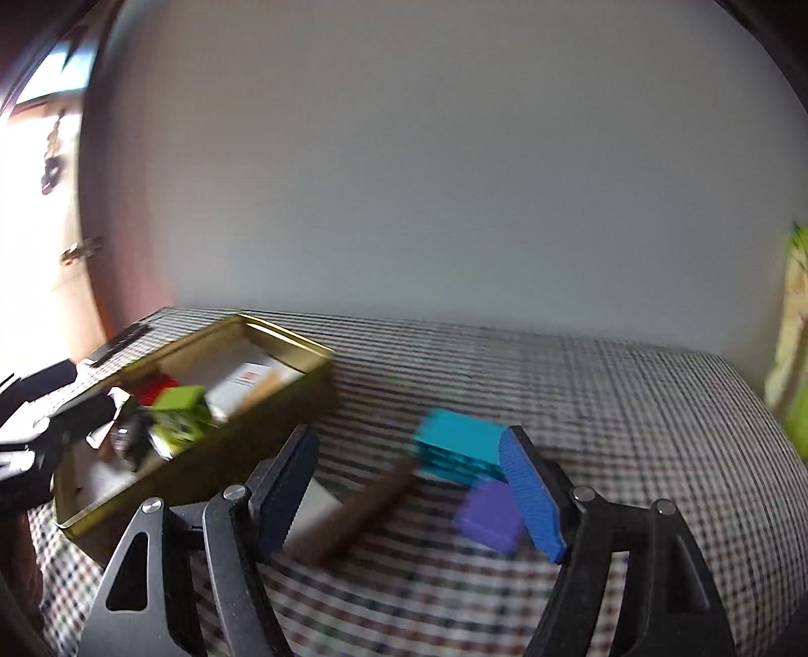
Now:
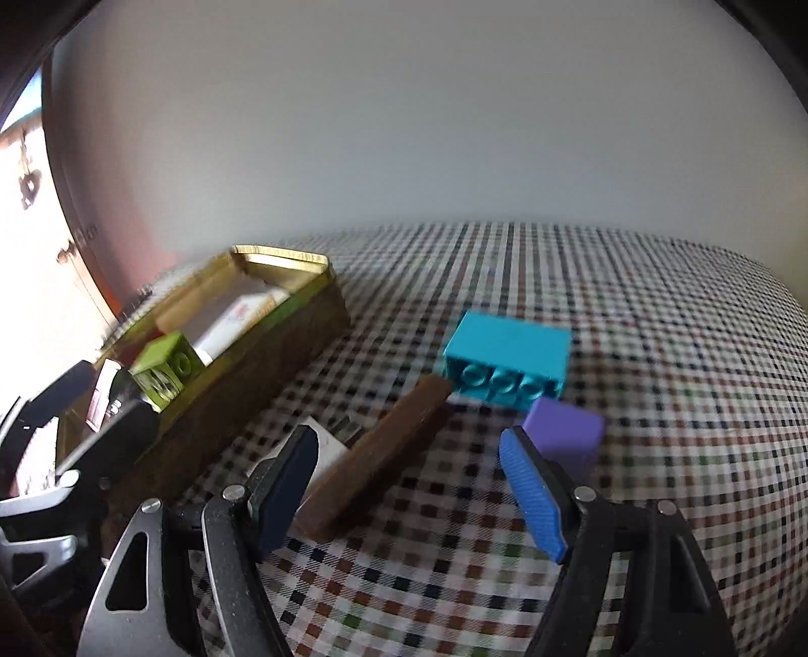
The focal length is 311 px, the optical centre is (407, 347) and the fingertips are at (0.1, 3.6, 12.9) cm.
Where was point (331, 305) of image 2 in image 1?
[325, 386]
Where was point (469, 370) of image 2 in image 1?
[435, 454]
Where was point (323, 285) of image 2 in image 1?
[322, 370]
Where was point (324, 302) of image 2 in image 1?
[321, 384]
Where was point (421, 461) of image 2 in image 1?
[392, 517]
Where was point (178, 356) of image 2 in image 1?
[199, 406]
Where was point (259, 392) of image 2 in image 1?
[261, 449]
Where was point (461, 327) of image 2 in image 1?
[431, 418]
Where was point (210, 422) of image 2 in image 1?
[219, 466]
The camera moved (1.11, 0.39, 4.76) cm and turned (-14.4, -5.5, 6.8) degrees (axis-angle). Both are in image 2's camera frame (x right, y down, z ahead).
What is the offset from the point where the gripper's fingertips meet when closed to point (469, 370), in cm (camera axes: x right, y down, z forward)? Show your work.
Same point in image 1: (435, 454)
Lens distortion: small
Without the rotation = (435, 454) rotated by (14.4, 5.5, -6.8) degrees = (471, 367)
Disparity in y = 367 - 370 = -3 px, too small to triangulate
Depth by eye ≈ 14.7 cm
Right of the camera = (x - centre x) · depth / focal length = (469 - 407) · 14.7 / 311 = 2.9 cm
Down from the camera = (y - centre y) · depth / focal length = (370 - 347) · 14.7 / 311 = 1.1 cm
From the fingertips = (right, down, depth) - fingertips = (2.9, 1.1, 14.7) - (0.1, 3.6, 12.9) = (2.8, -2.5, 1.8) cm
Would closing now pinch that exact spot? no
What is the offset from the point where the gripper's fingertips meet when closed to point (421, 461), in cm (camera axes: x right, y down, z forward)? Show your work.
Same point in image 1: (392, 517)
Lens distortion: too large to triangulate
Depth by eye ≈ 13.7 cm
Right of the camera ≈ 0.6 cm
Down from the camera ≈ 5.3 cm
From the fingertips = (right, down, depth) - fingertips = (0.6, 5.3, 13.7) - (0.1, 3.6, 12.9) = (0.5, 1.7, 0.8) cm
Would closing now pinch that exact spot? maybe
